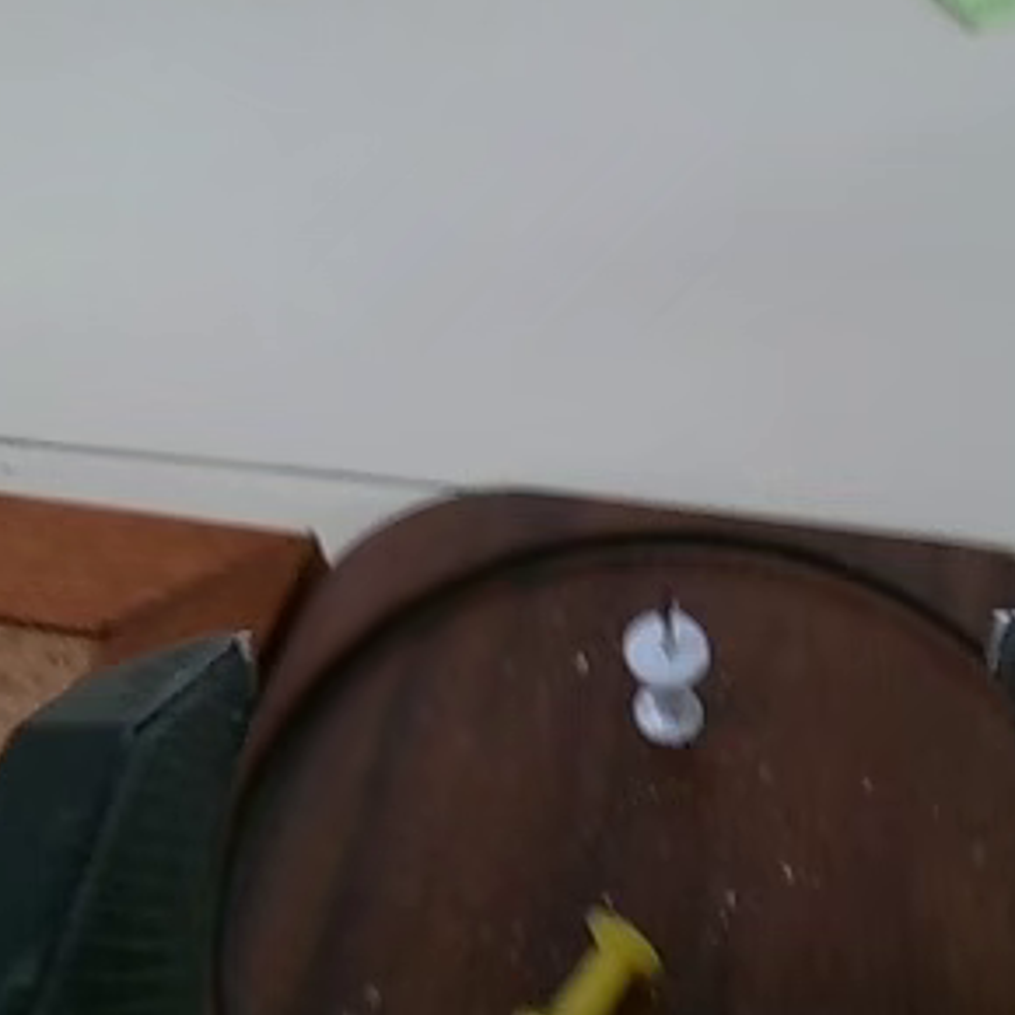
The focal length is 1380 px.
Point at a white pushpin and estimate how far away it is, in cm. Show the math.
Position in the image: (670, 656)
Edge pixels: (666, 603), (666, 743)
Size in pixels = 743 - 603 = 140 px
Real size ≈ 1.7 cm
Depth = focal length · real size / size in pixels = 1380 · 1.7 / 140 = 16.8 cm
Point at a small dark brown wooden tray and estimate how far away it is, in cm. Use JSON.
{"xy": [834, 873], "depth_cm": 14.4}
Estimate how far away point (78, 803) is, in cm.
7.2
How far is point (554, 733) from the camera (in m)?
0.158
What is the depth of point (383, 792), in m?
0.154
